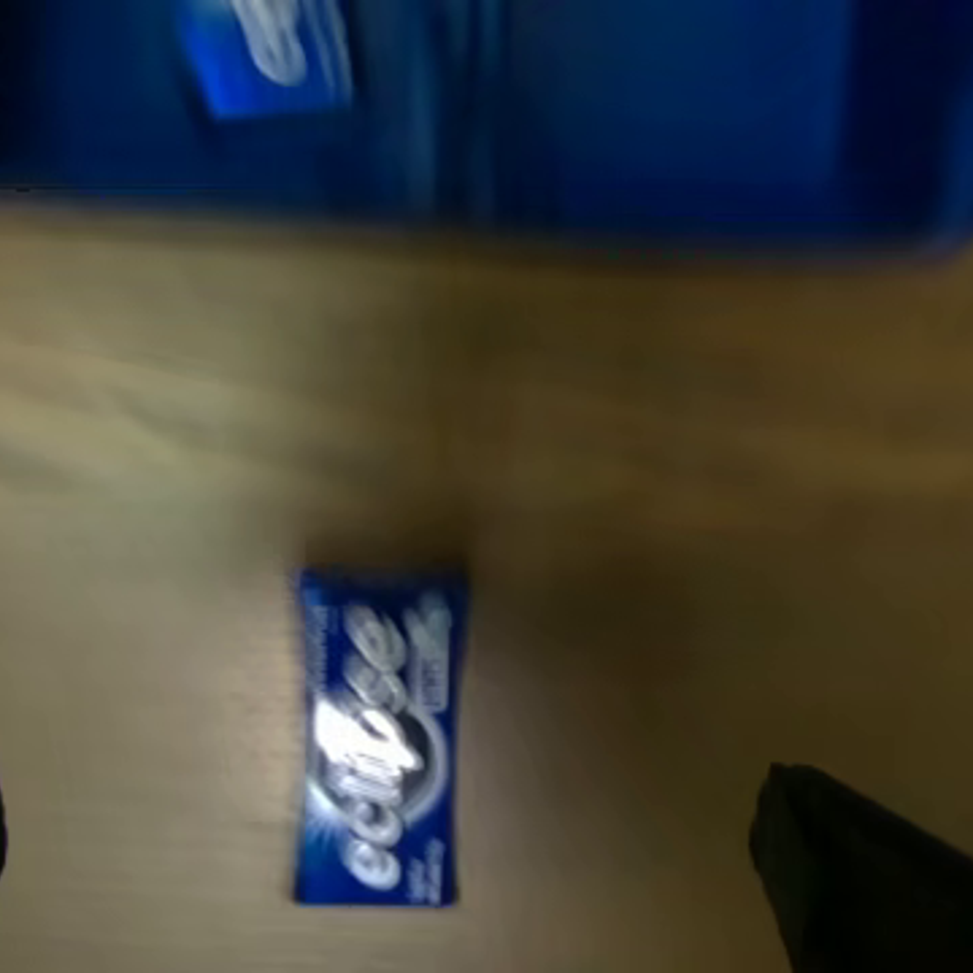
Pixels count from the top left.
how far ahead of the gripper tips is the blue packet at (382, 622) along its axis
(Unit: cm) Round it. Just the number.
7

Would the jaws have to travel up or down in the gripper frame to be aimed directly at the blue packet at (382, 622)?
down

